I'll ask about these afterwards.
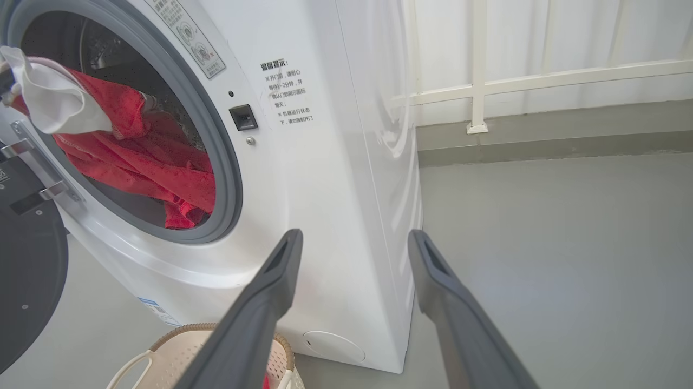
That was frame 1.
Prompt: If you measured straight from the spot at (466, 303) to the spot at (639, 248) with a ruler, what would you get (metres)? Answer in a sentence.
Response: They're about 0.708 m apart.

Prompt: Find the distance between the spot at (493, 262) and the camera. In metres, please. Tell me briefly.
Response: Looks like 0.557 m.

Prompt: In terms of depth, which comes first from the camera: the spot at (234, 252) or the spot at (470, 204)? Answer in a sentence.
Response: It looks like the spot at (234, 252) is nearer.

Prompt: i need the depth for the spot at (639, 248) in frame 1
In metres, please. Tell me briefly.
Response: Looks like 0.497 m.

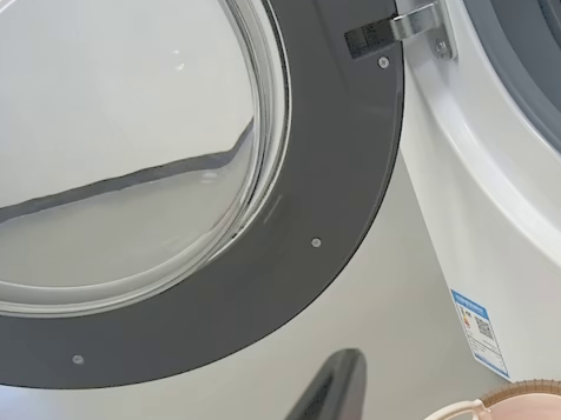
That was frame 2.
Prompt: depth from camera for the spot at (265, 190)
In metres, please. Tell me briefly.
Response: Depth: 0.452 m.

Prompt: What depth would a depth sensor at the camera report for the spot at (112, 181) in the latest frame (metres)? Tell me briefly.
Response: Roughly 0.423 m.

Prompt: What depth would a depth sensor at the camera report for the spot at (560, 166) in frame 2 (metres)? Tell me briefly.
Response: 0.373 m from the camera.

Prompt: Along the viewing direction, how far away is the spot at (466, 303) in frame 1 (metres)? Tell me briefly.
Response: Approximately 0.066 m.

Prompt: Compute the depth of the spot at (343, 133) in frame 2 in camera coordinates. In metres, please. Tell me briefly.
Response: 0.445 m from the camera.

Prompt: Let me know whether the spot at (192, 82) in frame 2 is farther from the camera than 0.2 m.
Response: Yes

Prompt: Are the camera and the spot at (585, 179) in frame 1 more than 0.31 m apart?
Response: Yes

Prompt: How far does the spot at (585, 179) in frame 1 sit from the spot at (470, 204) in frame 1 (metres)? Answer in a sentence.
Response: That's roughly 0.318 m.

